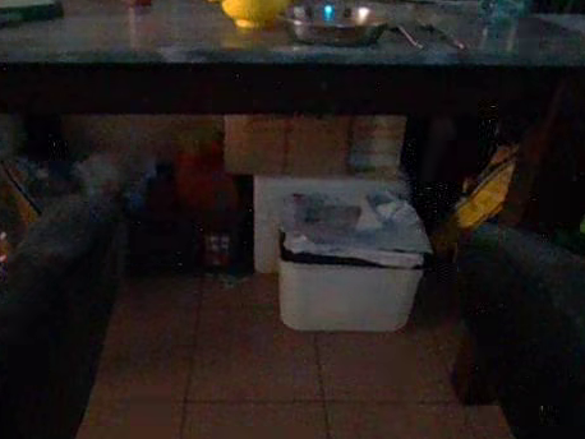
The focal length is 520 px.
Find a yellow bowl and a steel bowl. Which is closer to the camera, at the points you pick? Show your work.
Yellow bowl: pixel (254, 4), depth ≈ 71.7 cm
Steel bowl: pixel (362, 28), depth ≈ 63.7 cm
Depths: 63.7 < 71.7
Closer: steel bowl
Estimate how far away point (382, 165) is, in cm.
125.4
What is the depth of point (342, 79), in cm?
66.3
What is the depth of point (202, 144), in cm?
123.3
